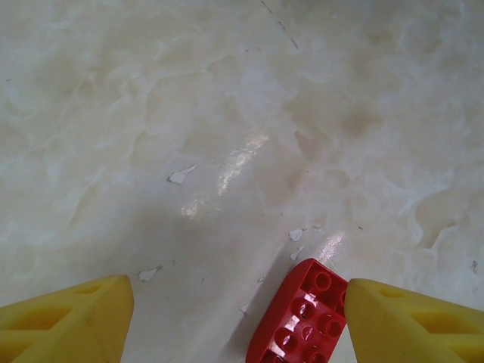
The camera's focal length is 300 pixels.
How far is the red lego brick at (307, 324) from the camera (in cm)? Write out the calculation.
Physical size ~ 3.5 cm
Edges: (270, 305), (337, 340)
Size in pixels = sqrt((337 - 270)**2 + (340 - 305)**2) = 76 px
Depth = focal length * physical size / size in pixels = 300 * 3.5 / 76 = 13.8 cm
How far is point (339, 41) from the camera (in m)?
0.199
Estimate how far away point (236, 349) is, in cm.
15.0
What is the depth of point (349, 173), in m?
0.183
